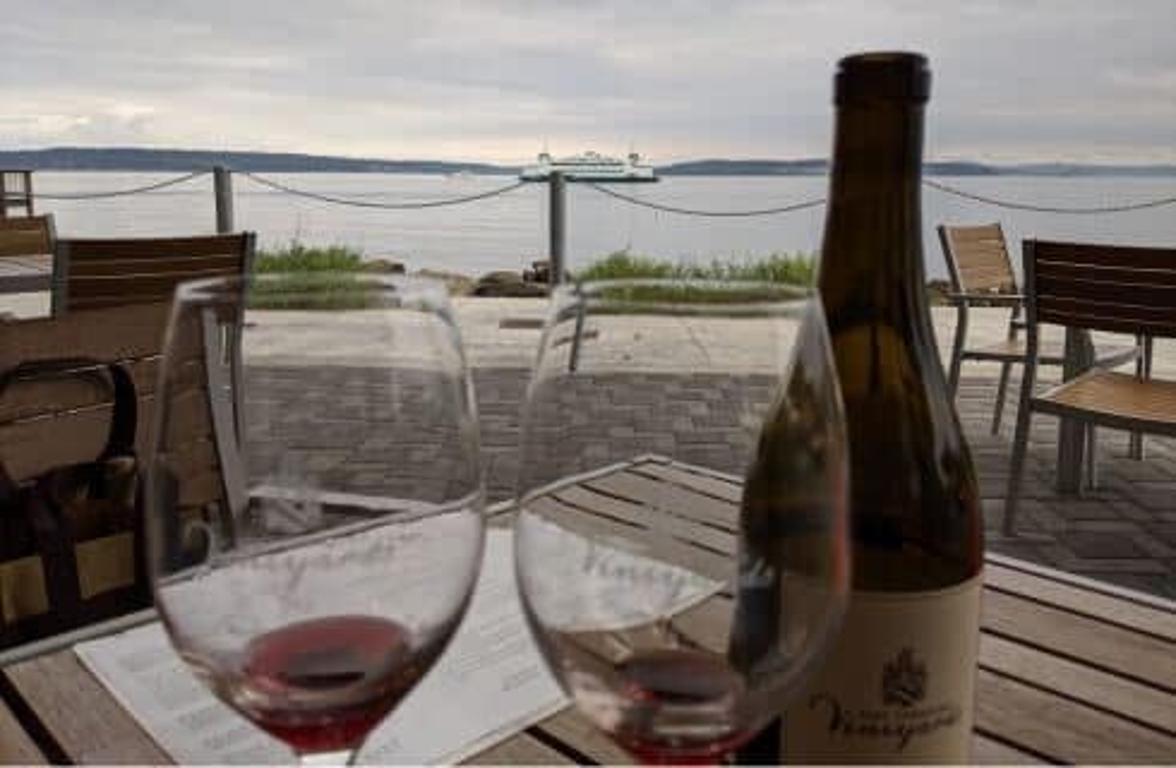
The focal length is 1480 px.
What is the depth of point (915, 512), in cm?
220.3
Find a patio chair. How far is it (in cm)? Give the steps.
Location: (157, 284)
Endpoints: (63, 238), (243, 502)
Size in the image = √((243 − 63)² + (502 − 238)²) = 320 px
Physical size ≈ 76.0 cm
Distance from the camera = focal length × physical size ÷ size in the image = 1480 × 76.0 ÷ 320 = 351.5 cm
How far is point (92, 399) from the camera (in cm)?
289.6
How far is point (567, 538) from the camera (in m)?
2.064
